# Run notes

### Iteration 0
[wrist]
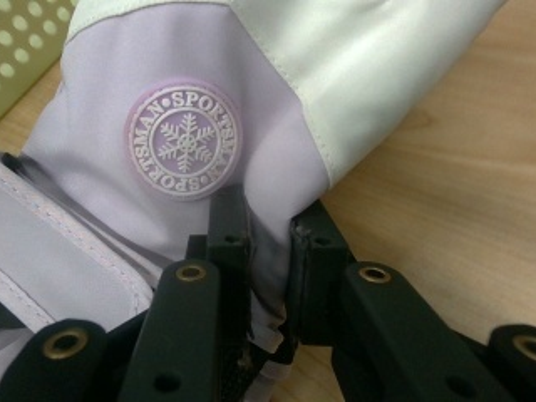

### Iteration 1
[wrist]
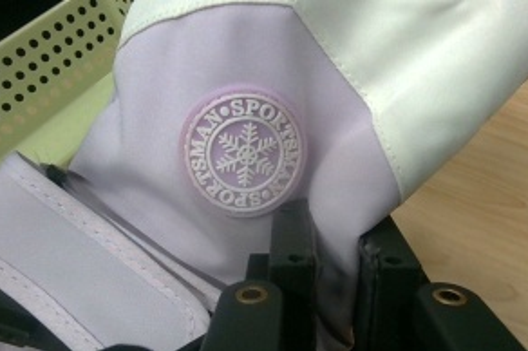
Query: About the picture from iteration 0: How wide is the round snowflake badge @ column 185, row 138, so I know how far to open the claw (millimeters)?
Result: 27 mm
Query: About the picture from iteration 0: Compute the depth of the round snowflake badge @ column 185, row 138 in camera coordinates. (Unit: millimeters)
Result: 87 mm
